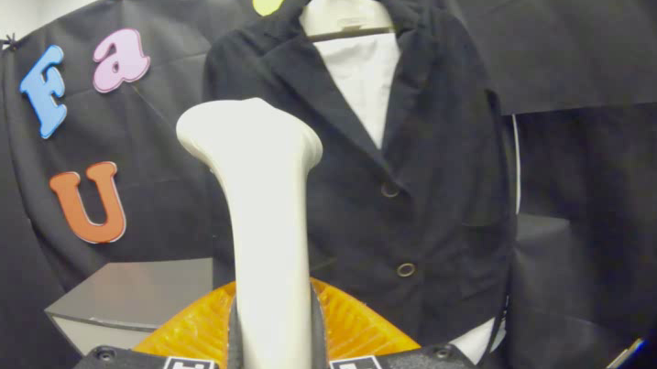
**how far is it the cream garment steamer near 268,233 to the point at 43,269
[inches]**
45.1 inches

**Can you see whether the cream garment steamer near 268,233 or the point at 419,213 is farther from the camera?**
the point at 419,213

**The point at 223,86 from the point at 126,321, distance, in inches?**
18.3 inches

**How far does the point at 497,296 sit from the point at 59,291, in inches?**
51.3 inches

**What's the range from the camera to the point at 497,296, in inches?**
14.9 inches

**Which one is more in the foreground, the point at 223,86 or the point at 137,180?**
the point at 223,86

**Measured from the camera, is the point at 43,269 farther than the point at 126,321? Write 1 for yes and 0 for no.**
1

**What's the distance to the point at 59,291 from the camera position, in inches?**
26.3 inches

